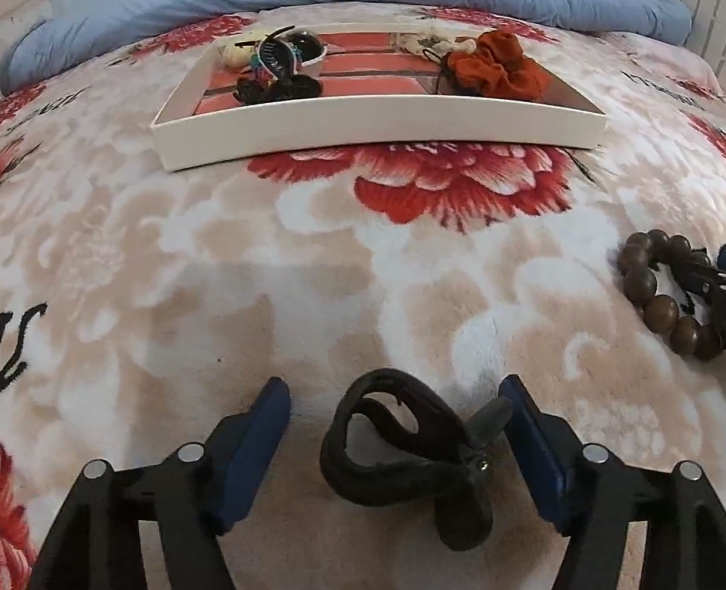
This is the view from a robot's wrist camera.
For this image, determine the depth of the flowered plush blanket @ <333, 282>. Use centimetres. Just the number. 15.1
From where this photo was taken, how far away is pixel <500, 167>? Use centimetres. Just the number. 20.9
How far off is pixel <311, 538> from pixel <262, 71>? Use centimetres. Just the number. 28.0
Is there an orange scrunchie in view? Yes.
Locate the white tray and estimate the distance from the camera (centimetres). <381, 122>, 20.0 cm
